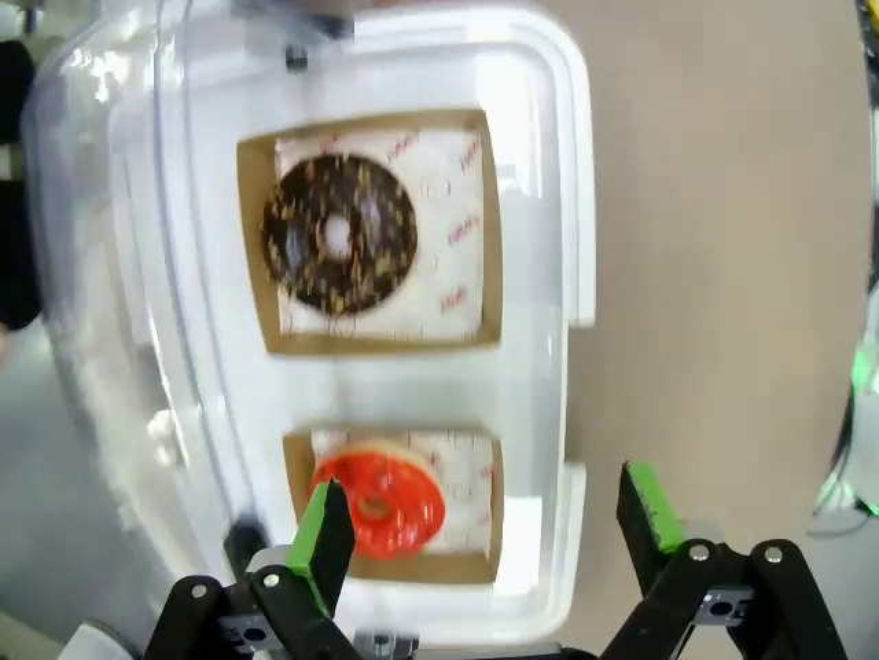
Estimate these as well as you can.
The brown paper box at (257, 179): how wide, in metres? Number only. 0.148
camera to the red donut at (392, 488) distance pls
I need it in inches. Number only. 12.4
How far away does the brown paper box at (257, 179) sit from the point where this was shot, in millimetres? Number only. 269
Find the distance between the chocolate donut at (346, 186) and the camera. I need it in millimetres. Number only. 262
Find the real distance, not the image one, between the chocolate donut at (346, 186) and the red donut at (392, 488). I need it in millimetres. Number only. 191
